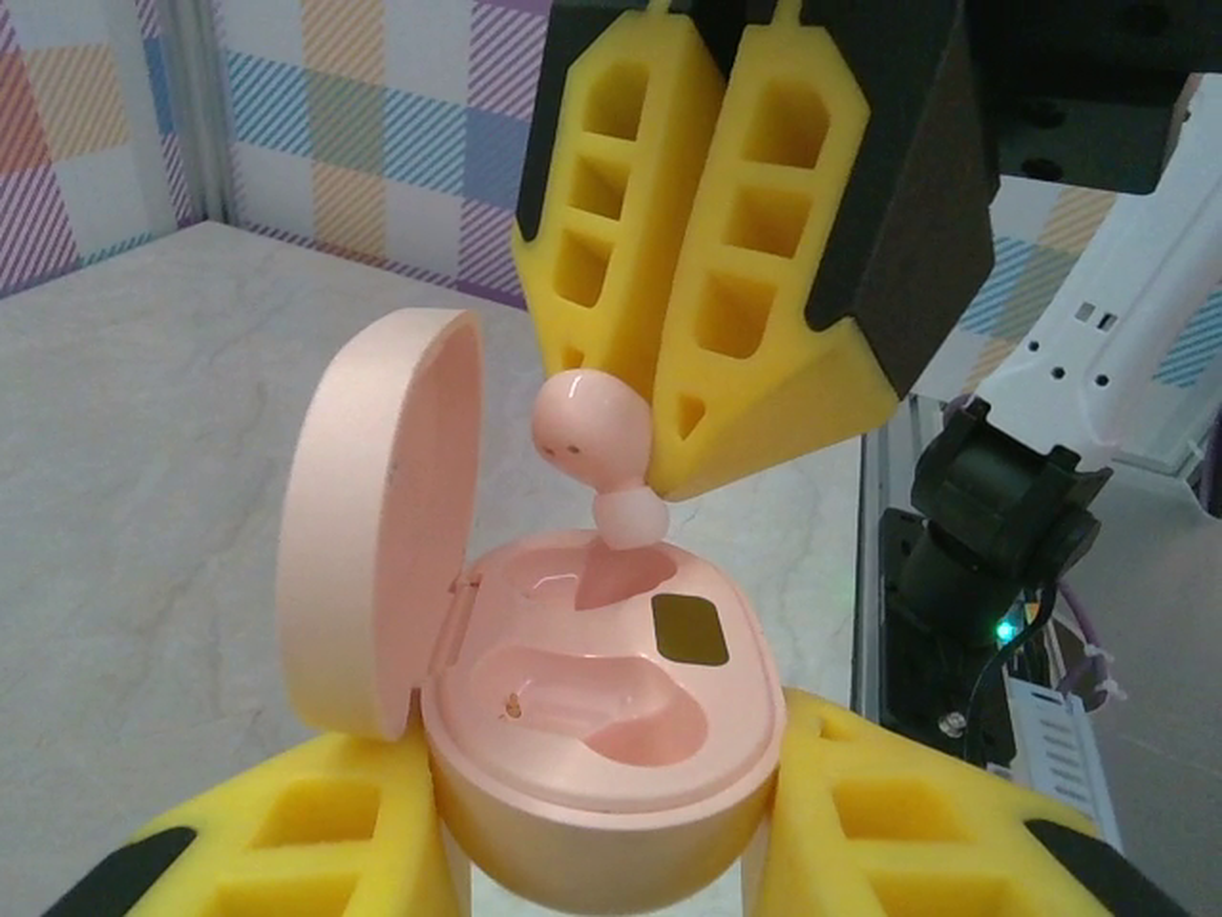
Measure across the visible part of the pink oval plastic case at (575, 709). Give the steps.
Actual size ≈ 5.5 cm
Opposite edges: (304, 430), (726, 864)
Apparent size = √((726 − 304)² + (864 − 430)²) = 605 px
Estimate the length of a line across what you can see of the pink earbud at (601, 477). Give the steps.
Actual size ≈ 2.5 cm
Opposite edges: (582, 368), (613, 547)
Apparent size = √((613 − 582)² + (547 − 368)²) = 182 px
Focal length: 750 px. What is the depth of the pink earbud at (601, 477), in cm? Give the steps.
Depth = focal length × actual size / apparent size = 750 × 2.5 / 182 = 10.3 cm
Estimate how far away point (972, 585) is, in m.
0.421
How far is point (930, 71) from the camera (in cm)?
7.8
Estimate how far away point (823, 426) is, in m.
0.106
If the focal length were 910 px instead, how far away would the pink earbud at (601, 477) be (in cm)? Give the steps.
Depth = focal length × actual size / apparent size = 910 × 2.5 / 182 = 12.5 cm
